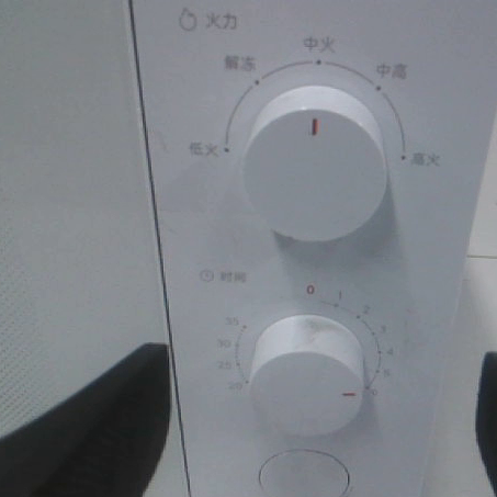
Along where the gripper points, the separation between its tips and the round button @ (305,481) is 2.6 inches.
